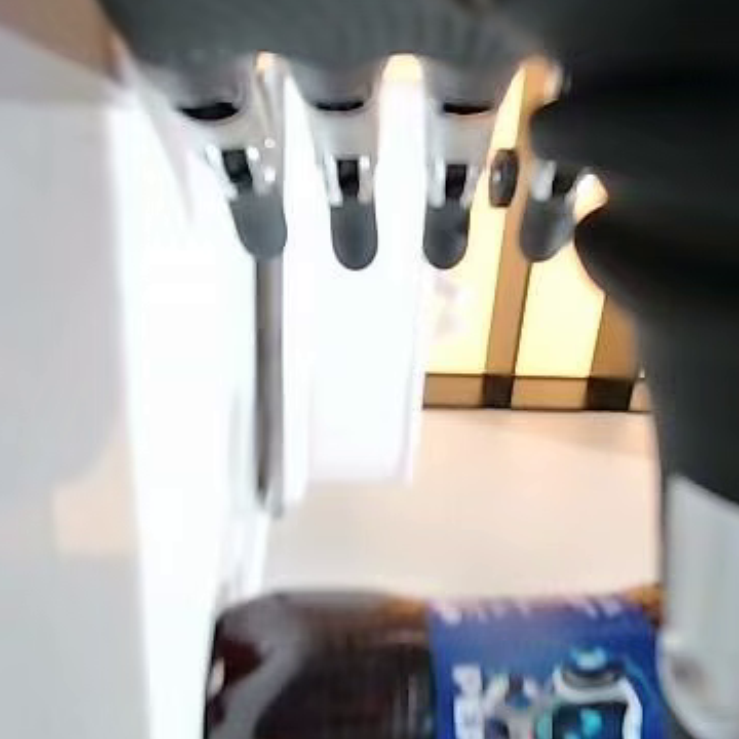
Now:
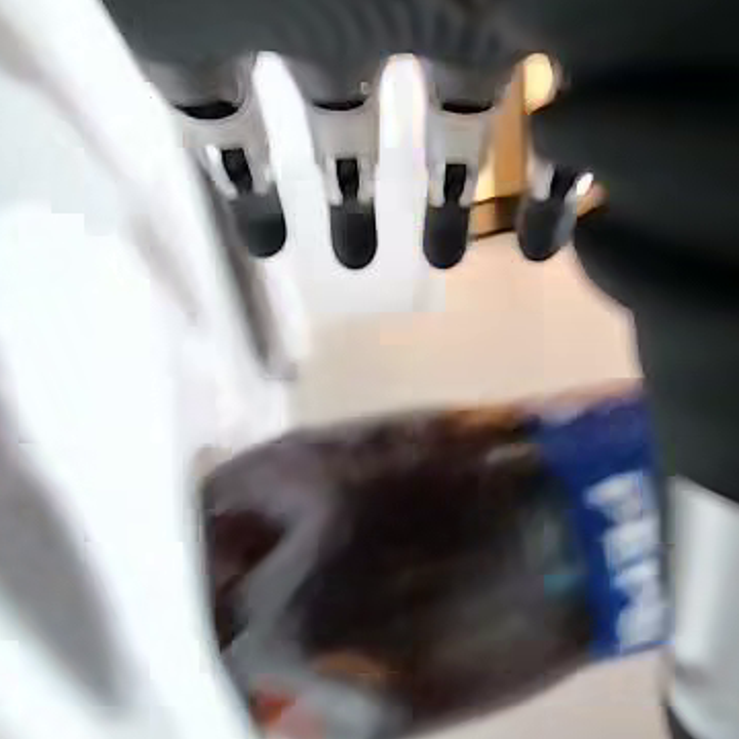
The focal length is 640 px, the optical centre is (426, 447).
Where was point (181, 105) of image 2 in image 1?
on the gripper
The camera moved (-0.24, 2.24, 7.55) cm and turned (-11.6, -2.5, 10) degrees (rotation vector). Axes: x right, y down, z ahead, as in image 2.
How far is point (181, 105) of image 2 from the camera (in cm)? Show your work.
Match in image 1: it moves with the camera, so can't triangulate
Estimated depth ≈ 11.0 cm
